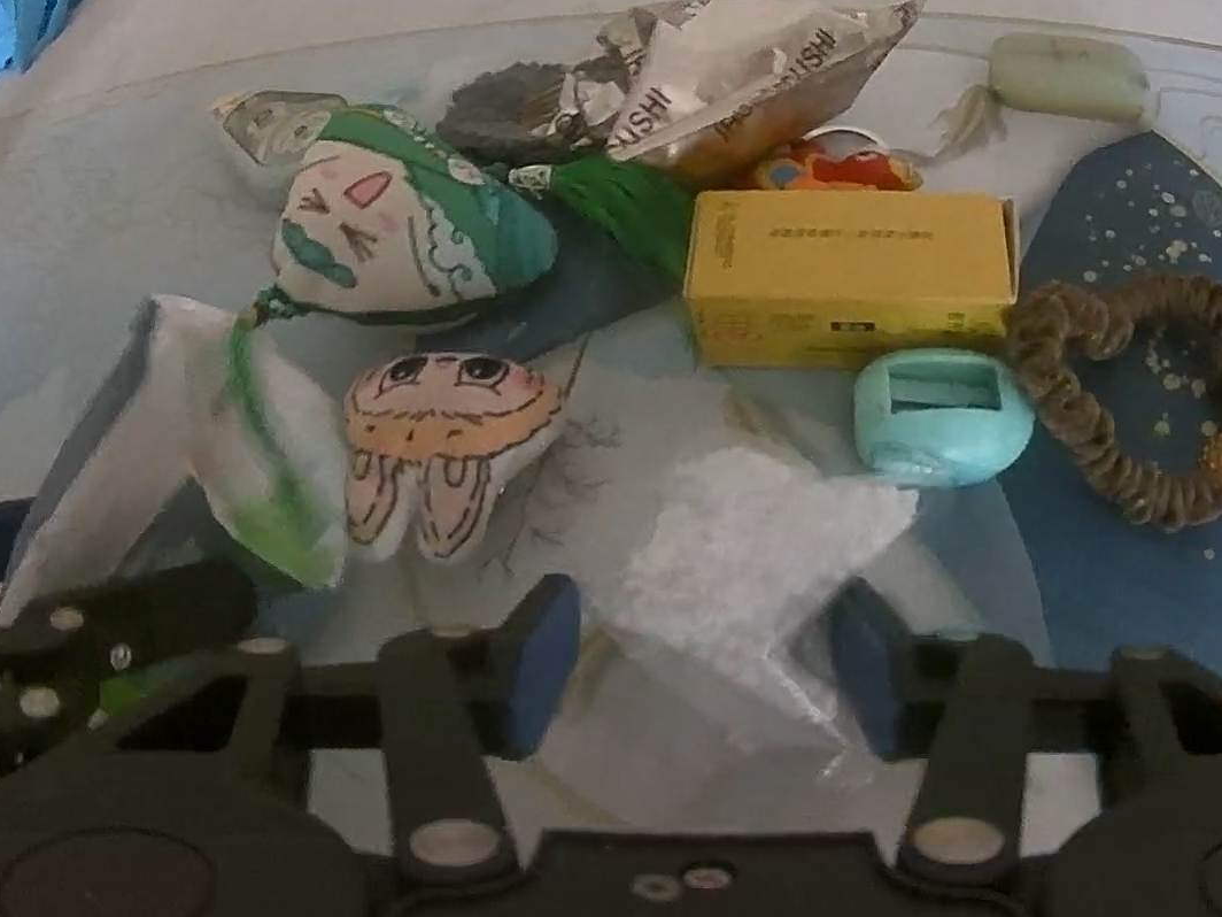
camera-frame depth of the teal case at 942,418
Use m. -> 0.170 m
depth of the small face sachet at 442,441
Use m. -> 0.174 m
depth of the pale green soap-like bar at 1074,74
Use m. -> 0.233 m
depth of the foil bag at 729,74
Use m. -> 0.202 m
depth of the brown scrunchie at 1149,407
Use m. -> 0.186 m
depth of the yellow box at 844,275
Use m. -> 0.180 m
